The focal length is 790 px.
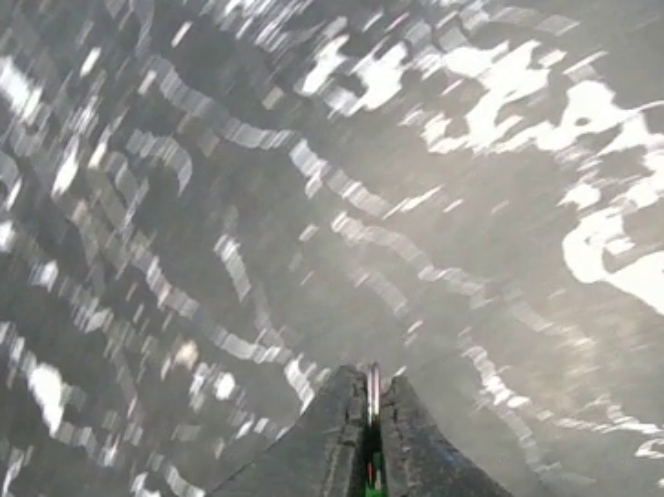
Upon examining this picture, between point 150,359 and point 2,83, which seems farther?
point 2,83

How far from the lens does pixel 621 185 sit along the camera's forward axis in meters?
0.274

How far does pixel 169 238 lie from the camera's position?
0.339 m

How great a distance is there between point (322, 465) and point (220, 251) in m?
0.237

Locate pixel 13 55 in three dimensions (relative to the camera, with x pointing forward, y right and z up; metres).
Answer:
(0.400, -0.154, 0.093)

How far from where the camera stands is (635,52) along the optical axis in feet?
0.934

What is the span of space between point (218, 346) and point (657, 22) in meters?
0.206

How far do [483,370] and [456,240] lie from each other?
1.94 inches

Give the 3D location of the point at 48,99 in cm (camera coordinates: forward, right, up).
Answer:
(38.5, -13.2, 6.9)

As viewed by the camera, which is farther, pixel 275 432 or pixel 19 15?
pixel 19 15

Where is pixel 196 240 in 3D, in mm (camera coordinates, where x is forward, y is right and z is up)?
(333, -55, 3)

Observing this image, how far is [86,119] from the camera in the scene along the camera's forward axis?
372 mm

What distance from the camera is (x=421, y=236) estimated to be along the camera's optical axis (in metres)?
0.297

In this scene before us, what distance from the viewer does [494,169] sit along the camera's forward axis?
29.3 cm

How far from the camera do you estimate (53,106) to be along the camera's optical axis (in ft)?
1.253

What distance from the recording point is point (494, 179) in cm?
29.2

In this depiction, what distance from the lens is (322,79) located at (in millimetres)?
331

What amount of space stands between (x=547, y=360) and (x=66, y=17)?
28.1cm

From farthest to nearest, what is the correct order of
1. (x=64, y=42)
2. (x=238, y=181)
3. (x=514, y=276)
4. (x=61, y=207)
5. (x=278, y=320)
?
(x=64, y=42) → (x=61, y=207) → (x=238, y=181) → (x=278, y=320) → (x=514, y=276)

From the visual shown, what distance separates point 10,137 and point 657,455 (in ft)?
1.038

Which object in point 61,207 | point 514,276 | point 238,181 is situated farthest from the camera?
point 61,207

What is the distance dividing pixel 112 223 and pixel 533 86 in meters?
0.186
